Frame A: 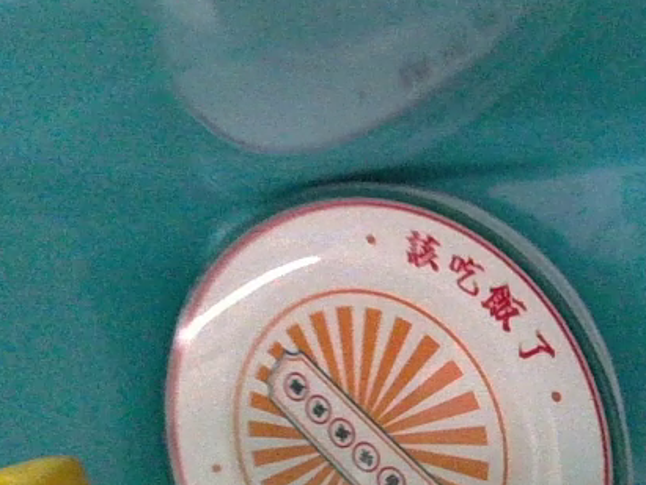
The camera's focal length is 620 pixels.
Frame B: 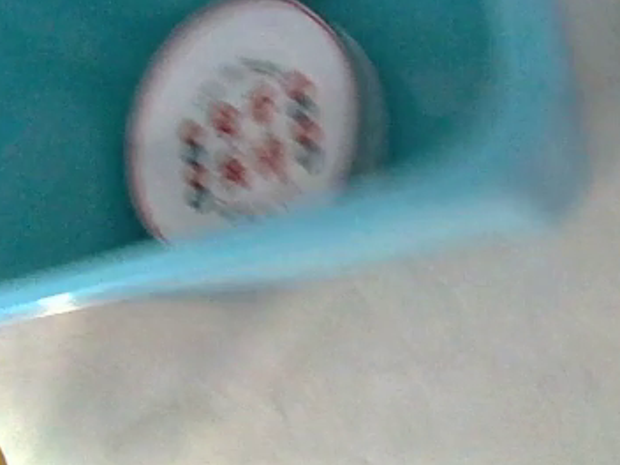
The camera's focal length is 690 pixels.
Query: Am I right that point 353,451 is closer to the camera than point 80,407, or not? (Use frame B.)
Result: yes
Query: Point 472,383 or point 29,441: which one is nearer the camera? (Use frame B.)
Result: point 472,383
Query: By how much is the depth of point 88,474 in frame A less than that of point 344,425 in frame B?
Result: 18.9 cm
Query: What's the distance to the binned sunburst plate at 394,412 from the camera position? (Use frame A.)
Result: 21.9 cm
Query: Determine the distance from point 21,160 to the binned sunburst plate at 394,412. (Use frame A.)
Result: 14.5 cm
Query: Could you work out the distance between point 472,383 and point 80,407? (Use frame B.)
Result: 30.9 cm
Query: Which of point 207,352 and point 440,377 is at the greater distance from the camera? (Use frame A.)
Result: point 207,352
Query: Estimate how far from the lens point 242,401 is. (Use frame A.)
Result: 24.8 cm
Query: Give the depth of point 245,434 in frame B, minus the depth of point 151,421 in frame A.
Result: 20.1 cm
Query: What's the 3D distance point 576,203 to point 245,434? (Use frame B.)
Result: 24.7 cm
